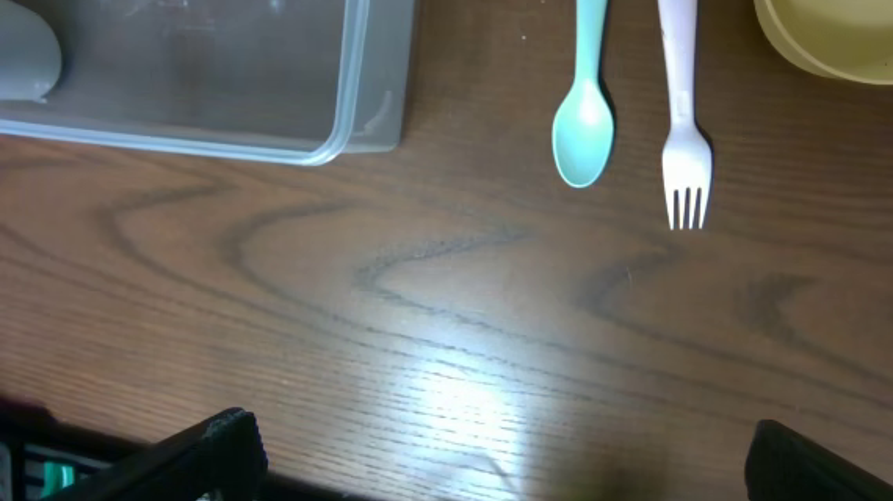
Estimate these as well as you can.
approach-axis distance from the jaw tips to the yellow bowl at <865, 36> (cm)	20.9
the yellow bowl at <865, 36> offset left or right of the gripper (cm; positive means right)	+18.5
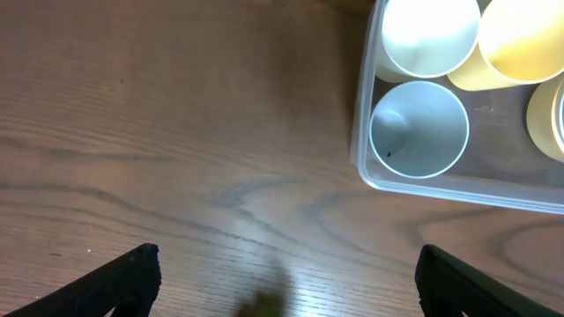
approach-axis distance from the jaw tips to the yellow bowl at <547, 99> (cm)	19.7
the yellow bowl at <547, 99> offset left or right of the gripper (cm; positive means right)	+25.1
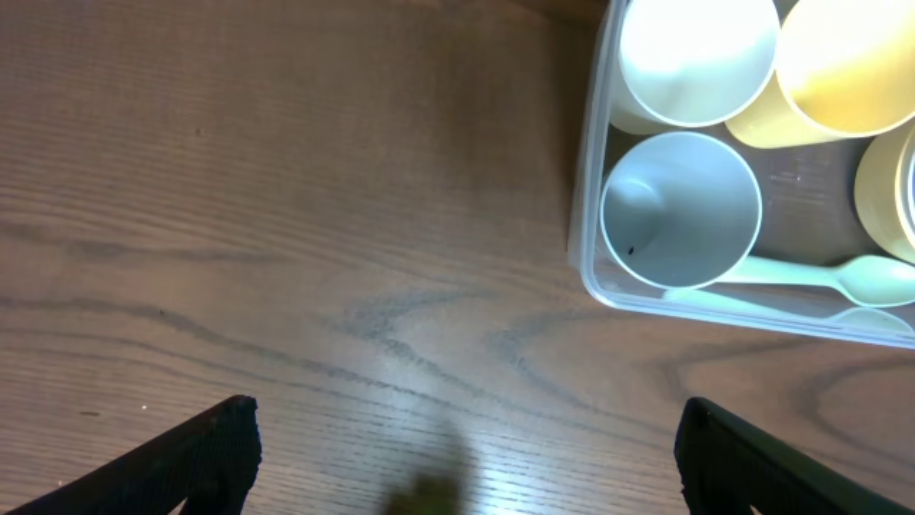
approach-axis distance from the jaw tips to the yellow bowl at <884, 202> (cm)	18.4
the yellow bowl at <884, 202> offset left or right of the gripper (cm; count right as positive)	+24.7
